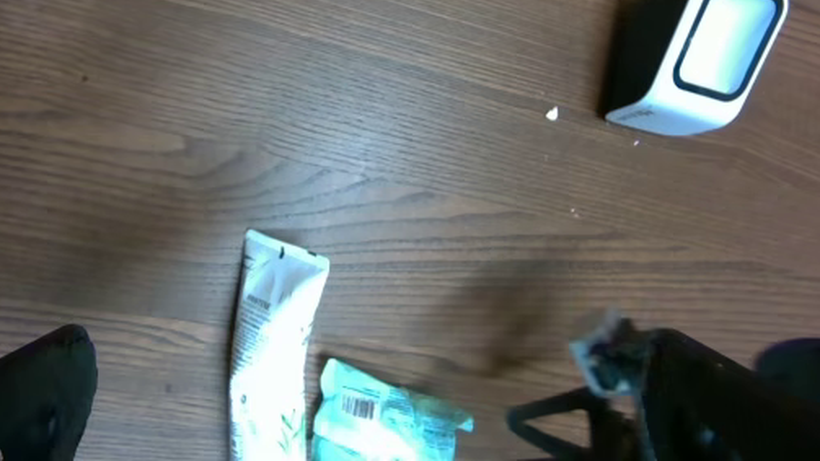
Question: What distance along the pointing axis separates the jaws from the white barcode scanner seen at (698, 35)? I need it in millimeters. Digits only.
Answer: 318

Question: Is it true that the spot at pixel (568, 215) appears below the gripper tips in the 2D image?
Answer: No

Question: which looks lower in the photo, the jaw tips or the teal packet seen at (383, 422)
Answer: The teal packet seen at (383, 422)

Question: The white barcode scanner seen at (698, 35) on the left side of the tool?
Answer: No

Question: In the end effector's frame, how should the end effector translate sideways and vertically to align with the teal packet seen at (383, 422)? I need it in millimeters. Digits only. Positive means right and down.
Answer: 15, 240

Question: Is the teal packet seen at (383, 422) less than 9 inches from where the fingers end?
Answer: No

